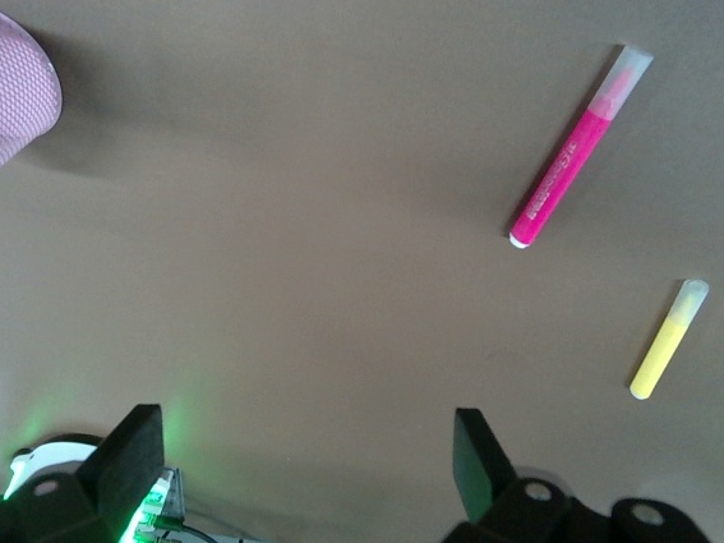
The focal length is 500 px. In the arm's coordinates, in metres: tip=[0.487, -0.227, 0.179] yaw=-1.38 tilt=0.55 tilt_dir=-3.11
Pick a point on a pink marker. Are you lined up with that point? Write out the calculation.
Pink marker: at (632, 63)
Going straight down, the gripper lands at: (350, 173)
Offset right in the picture ≈ 0.149 m
Offset up in the picture ≈ 0.073 m
Picture right, in the arm's axes = (cos(yaw), sin(yaw)) = (cos(-1.38), sin(-1.38)) = (0.190, -0.982)
Picture up, in the arm's axes = (-sin(yaw), cos(yaw)) = (0.982, 0.190)
Move = offset right × picture right + offset up × picture up = 0.149 × (0.190, -0.982) + 0.073 × (0.982, 0.190) = (0.100, -0.132) m
Target = tip + move = (0.487, -0.227) + (0.100, -0.132) = (0.587, -0.359) m
Distance to move = √(0.100² + (-0.132)²) = 0.166 m
Lined up (within 0.02 m)? 0.166 ≥ 0.02, so no
